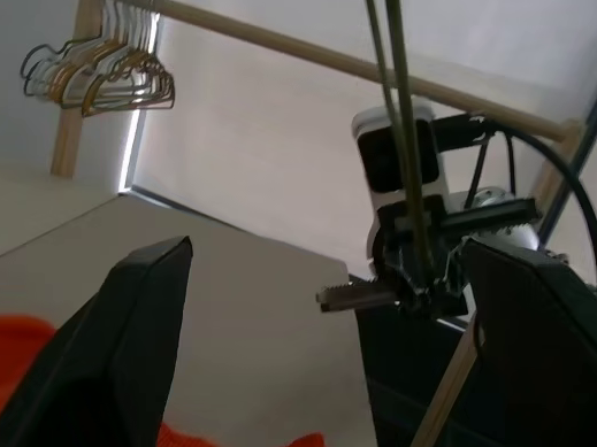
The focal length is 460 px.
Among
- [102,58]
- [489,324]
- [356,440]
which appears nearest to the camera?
[489,324]

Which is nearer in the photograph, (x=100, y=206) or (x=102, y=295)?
(x=102, y=295)

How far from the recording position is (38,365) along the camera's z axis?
0.207ft

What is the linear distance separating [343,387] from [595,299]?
36.5 centimetres

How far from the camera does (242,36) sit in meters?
0.689

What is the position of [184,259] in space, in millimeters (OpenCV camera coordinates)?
(-26, 8, 102)

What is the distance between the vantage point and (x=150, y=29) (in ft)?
2.284

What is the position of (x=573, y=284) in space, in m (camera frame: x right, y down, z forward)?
(0.046, 0.010, 0.076)

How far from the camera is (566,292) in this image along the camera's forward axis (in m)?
0.074

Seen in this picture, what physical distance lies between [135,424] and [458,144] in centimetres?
24.2

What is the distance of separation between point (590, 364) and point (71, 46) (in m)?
0.737

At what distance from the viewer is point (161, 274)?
8.4 centimetres

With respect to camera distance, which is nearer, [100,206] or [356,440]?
[356,440]

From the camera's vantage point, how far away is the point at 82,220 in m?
0.598

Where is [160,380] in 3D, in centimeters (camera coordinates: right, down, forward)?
(-2.5, 2.8, 7.9)

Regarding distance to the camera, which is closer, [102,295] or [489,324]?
[102,295]

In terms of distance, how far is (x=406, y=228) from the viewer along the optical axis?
24.1 cm

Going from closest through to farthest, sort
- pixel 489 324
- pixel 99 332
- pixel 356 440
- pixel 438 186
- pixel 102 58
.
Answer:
pixel 99 332, pixel 489 324, pixel 438 186, pixel 356 440, pixel 102 58

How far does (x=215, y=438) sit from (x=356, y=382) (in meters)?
0.160

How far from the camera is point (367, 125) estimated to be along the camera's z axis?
258 millimetres

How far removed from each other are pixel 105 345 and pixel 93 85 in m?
0.623

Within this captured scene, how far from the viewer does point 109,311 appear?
6.8 centimetres

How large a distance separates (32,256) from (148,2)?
421mm
